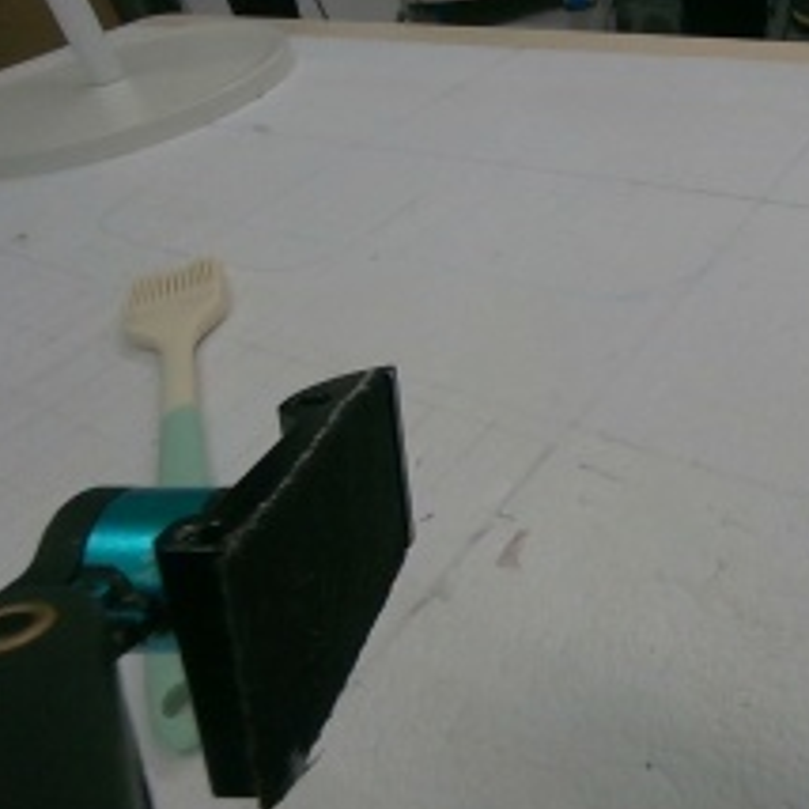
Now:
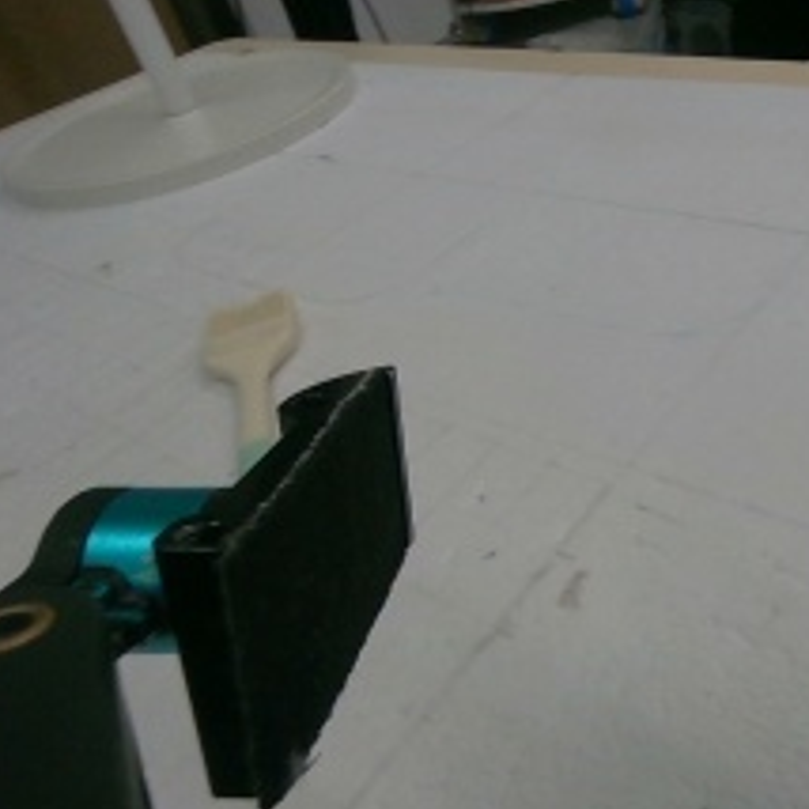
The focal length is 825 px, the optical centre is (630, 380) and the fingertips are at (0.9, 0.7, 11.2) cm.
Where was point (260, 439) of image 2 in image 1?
[187, 409]
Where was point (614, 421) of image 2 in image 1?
[557, 382]
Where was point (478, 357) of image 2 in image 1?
[416, 322]
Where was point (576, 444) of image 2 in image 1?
[517, 405]
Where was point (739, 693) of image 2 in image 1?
[684, 648]
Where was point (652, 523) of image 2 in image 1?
[595, 482]
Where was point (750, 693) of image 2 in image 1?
[695, 647]
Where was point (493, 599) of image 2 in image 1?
[429, 561]
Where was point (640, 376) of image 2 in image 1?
[584, 338]
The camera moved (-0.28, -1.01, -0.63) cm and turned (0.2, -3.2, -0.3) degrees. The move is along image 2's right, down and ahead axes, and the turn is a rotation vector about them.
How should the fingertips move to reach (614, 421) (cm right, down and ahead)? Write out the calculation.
Same point in image 1: (557, 382)
Lens distortion: small
Corrected for the turn = (557, 382) rotated by (-0.2, 3.2, 0.3) degrees = (603, 385)
Shift in y = 385 - 421 = -36 px
Pixels from centre = 385 - 380 = 5 px
Depth = (focal length × move down - pixels from centre × move ahead) / shift = (825 × (-1.01) - 5 × (-0.63)) / (-36) = (-833.25 - (-3.15)) / (-36) = -830.1 / (-36) = 23.1 cm
Right of the camera = (x - centre x) × depth / focal length = (614 - 630) × 23.1 / 825 = -0.4 cm
Down from the camera = (y - centre y) × depth / focal length = (421 - 380) × 23.1 / 825 = 1.1 cm
From the fingertips = (right, down, depth) - fingertips = (-0.4, 1.1, 23.1) - (0.9, 0.7, 11.2) = (-1.3, 0.4, 11.9) cm
Between the fingers? no
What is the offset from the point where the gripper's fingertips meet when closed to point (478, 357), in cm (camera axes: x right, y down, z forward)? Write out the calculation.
Same point in image 1: (416, 322)
Lens distortion: small
Corrected for the turn = (416, 322) rotated by (-0.2, 3.2, 0.3) degrees = (465, 325)
Shift in y = 325 - 357 = -32 px
Pixels from centre = 325 - 380 = -55 px
Depth = (focal length × move down - pixels from centre × move ahead) / shift = (825 × (-1.01) - (-55) × (-0.63)) / (-32) = (-833.25 - 34.65) / (-32) = -867.9 / (-32) = 27.1 cm
Right of the camera = (x - centre x) × depth / focal length = (478 - 630) × 27.1 / 825 = -5.0 cm
Down from the camera = (y - centre y) × depth / focal length = (357 - 380) × 27.1 / 825 = -0.8 cm
From the fingertips = (right, down, depth) - fingertips = (-5.0, -0.8, 27.1) - (0.9, 0.7, 11.2) = (-5.9, -1.5, 15.9) cm
Between the fingers? no
